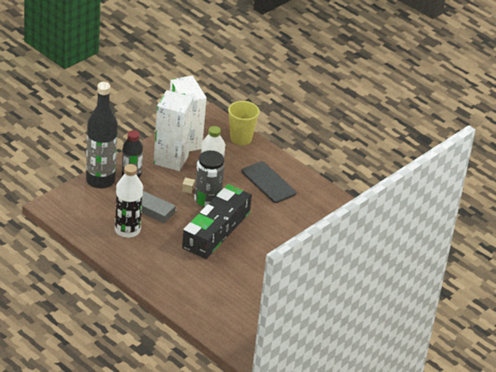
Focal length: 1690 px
Prompt: Which has the larger depth value, the point at (122, 131) or the box at (216, 221)?
Response: Of the point at (122, 131) and the box at (216, 221), the one sitting further away is the point at (122, 131).

Prompt: Can you tell how far the cup at (242, 122) is from the camera?
Response: In this image, the depth of the cup at (242, 122) is roughly 447 cm.

Prompt: Estimate the camera's range to the block at (188, 185).
Response: The block at (188, 185) has a depth from the camera of 435 cm.

Prompt: Say whether the point at (6, 237) sits closer to the lens than the point at (98, 180) does.
Response: No.

